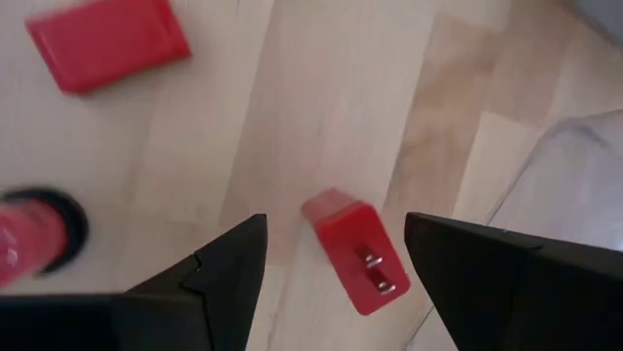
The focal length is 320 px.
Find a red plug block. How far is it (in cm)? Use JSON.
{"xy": [352, 248], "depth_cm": 13.2}
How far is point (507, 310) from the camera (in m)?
0.06
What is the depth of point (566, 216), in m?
0.22
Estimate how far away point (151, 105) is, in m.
0.17
